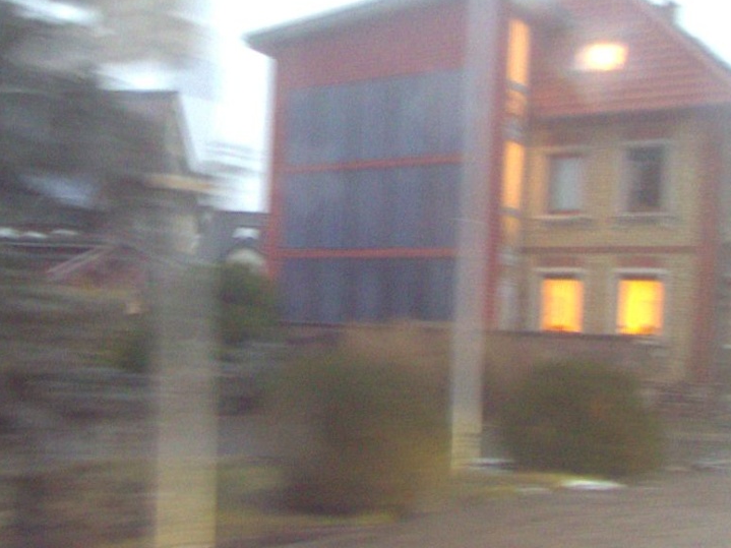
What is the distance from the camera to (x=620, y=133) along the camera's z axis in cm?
2663

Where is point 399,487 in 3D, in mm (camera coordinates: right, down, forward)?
(253, 1638, 8147)

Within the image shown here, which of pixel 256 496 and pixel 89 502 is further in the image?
pixel 256 496

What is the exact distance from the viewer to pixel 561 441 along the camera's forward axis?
452 inches

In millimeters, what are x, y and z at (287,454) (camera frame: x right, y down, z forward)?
(-639, 1414, 8176)

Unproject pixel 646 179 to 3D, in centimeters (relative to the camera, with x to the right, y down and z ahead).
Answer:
(762, -246, 3069)

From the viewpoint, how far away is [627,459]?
11.6 m

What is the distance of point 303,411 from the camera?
8334 mm

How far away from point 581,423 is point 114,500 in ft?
19.8

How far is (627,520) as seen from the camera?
8527 millimetres

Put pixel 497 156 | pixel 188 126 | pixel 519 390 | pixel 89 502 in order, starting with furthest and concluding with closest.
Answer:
pixel 497 156 > pixel 519 390 > pixel 89 502 > pixel 188 126

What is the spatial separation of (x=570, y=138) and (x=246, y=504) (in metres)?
20.6

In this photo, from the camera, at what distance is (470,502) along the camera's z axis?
8871mm

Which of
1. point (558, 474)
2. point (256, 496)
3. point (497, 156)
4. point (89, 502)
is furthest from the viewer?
point (497, 156)

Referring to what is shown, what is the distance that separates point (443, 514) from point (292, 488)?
121cm

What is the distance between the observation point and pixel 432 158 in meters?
26.0

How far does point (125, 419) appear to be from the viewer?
7.22 m

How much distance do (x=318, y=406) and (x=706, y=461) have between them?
7.21m

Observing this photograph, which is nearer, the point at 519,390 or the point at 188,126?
the point at 188,126

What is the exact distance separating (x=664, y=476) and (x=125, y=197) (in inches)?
275

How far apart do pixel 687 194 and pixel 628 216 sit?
133 cm

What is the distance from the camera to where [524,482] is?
9942 mm

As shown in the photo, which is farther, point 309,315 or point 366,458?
point 309,315
